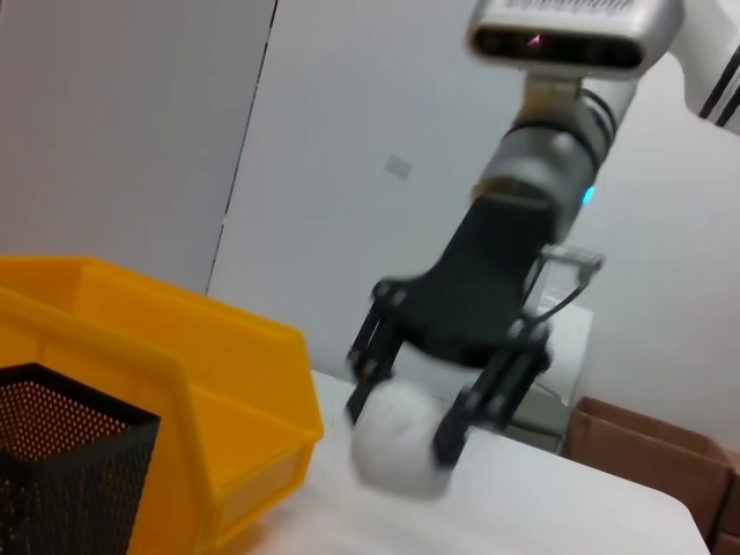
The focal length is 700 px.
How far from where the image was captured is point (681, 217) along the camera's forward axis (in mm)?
2699

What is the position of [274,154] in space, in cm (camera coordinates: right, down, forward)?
(-10.9, -15.9, 88.3)

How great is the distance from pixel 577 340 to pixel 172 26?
2292 millimetres

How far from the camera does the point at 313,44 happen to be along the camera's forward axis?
86.2 centimetres

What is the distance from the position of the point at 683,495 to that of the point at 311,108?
2.015 m

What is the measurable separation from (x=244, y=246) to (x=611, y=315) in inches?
86.45

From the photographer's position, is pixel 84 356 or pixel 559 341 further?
pixel 559 341

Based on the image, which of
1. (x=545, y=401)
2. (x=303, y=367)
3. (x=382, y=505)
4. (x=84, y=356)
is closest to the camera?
(x=84, y=356)

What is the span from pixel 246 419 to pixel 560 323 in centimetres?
237.9

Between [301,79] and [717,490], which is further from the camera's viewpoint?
[717,490]

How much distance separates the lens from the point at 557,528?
58.7 cm

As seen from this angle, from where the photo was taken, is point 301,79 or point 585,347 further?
point 585,347

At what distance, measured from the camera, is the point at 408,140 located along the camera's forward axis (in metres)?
0.847

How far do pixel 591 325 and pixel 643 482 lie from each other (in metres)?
0.671

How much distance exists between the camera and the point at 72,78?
1.896ft

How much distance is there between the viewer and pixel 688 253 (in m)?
2.708

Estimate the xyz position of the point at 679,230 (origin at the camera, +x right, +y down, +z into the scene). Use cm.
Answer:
(120.8, -19.1, 270.5)

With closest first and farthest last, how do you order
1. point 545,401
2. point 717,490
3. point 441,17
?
point 441,17
point 717,490
point 545,401

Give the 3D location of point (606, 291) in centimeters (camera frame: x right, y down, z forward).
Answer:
(95.8, 4.4, 277.3)

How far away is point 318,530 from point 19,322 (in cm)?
23.1

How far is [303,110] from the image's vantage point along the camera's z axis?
2.857ft

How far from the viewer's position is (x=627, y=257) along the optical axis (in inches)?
108.24

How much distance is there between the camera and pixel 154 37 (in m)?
0.664
